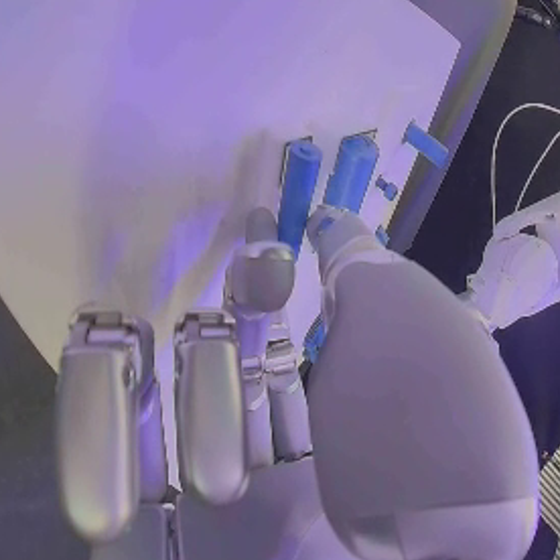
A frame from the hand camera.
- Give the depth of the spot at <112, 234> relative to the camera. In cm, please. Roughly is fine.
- The depth at the spot at <112, 234> is 9 centimeters.
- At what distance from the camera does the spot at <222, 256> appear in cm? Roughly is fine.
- From where the picture was taken, the spot at <222, 256> is about 14 centimeters away.
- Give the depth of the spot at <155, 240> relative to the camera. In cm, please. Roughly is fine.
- The estimated depth of the spot at <155, 240> from the camera is 10 centimeters.
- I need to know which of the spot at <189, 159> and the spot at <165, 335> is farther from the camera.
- Of the spot at <189, 159> and the spot at <165, 335>, the more distant from the viewpoint is the spot at <165, 335>.
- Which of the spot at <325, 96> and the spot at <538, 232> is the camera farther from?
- Of the spot at <325, 96> and the spot at <538, 232>, the more distant from the viewpoint is the spot at <538, 232>.
